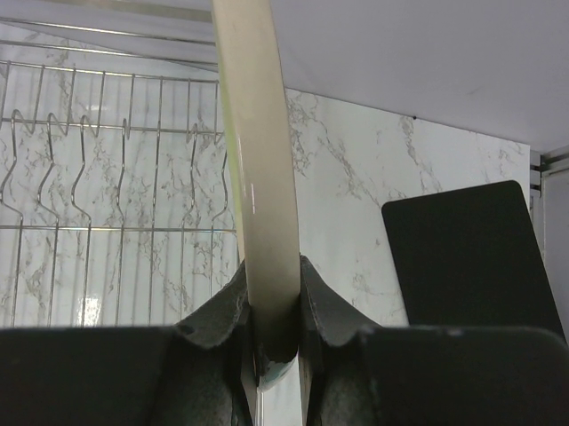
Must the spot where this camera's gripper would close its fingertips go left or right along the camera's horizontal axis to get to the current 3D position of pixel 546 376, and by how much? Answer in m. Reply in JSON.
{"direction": "right", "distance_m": 0.026}

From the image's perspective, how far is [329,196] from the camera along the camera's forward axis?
0.426 m

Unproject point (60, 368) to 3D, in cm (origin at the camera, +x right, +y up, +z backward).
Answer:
(-2.1, -1.4, -3.2)

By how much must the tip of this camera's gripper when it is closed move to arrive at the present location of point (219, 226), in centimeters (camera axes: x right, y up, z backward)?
(-7.0, 0.6, -24.6)

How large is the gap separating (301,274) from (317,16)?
0.282 m

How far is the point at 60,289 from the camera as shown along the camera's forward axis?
0.353m

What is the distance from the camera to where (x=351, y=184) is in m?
0.434

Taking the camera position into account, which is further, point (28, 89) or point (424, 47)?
point (28, 89)

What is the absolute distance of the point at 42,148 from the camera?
37.1cm

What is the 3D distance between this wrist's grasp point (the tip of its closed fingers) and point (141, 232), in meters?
0.274

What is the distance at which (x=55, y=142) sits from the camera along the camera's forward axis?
1.229ft

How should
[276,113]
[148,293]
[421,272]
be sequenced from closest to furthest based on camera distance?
[276,113] → [148,293] → [421,272]

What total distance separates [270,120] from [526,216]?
519 millimetres

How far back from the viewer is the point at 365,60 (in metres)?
0.368

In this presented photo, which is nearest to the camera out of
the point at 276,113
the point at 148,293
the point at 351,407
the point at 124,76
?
the point at 351,407

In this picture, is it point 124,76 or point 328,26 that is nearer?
point 328,26

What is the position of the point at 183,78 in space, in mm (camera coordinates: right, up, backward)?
(-118, 162, -413)

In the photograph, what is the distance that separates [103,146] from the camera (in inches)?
15.11

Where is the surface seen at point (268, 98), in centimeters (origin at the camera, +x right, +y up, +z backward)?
(-0.4, 2.8, -8.3)

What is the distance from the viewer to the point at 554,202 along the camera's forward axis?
0.518m

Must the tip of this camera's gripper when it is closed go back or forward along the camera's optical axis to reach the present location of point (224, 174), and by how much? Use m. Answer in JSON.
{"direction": "forward", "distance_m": 0.257}

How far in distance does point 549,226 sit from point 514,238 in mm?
103

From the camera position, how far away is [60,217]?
14.33 inches

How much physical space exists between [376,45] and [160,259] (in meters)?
0.315

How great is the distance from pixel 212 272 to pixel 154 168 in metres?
0.134

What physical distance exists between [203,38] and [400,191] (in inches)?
11.58
